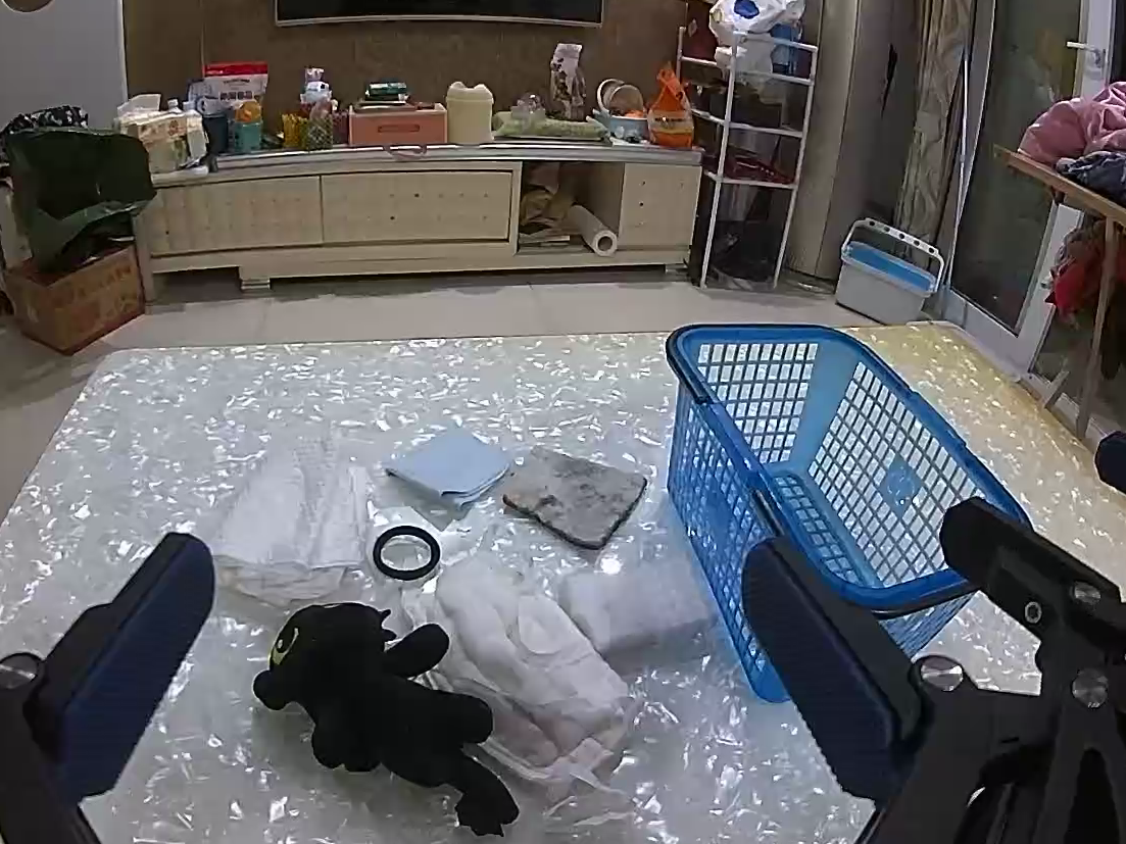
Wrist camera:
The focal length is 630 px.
The black plush toy doesn't move. Which way, right or left, does the basket located at (800, 436) need to travel in the image to reach it? Left.
Against the stained grey cloth located at (579, 496) as a reference, what is the depth of the black plush toy relative to the camera? Answer farther or closer. Closer.
in this photo, which way does the basket located at (800, 436) have to slide to end up at the stained grey cloth located at (579, 496): right or left? Left.
quick one: does the light blue cloth located at (454, 468) move right or left to get to the basket located at (800, 436)? Right.
For the black plush toy to reach the light blue cloth located at (454, 468), which vertical direction in the image does it need to move? Up.
In camera depth, does carrying the basket located at (800, 436) to the black plush toy take it farther from the lens or closer to the lens? Closer.
Does the stained grey cloth located at (579, 496) span less than 2 inches in width? Nope.
